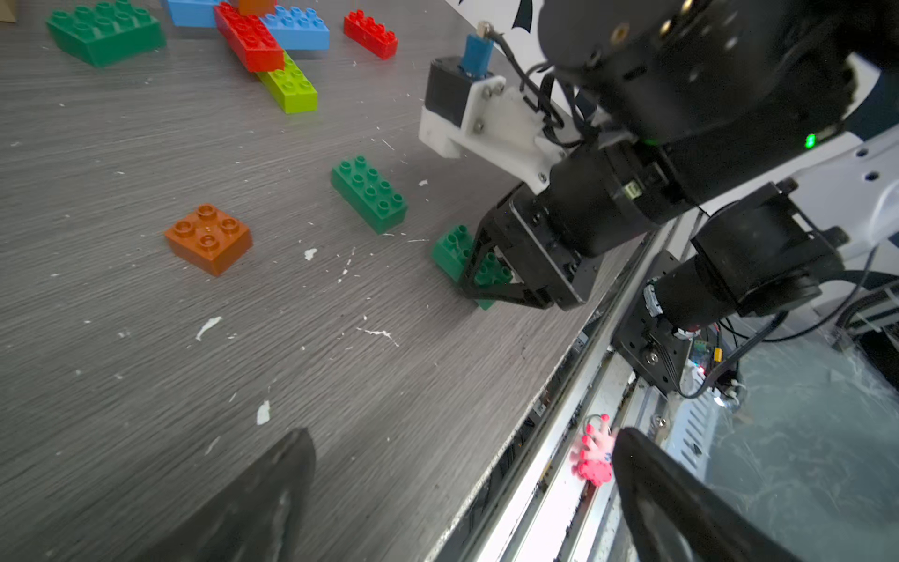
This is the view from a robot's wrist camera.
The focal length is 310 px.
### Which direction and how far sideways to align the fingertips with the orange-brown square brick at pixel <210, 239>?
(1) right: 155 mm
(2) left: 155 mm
2

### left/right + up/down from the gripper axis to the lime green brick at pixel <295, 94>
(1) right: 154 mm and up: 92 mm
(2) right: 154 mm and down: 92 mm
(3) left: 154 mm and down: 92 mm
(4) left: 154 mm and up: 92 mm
4

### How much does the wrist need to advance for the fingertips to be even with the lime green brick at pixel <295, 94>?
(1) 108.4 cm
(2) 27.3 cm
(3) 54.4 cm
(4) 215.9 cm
2

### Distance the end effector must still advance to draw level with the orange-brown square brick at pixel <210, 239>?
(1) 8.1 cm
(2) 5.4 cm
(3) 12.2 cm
3

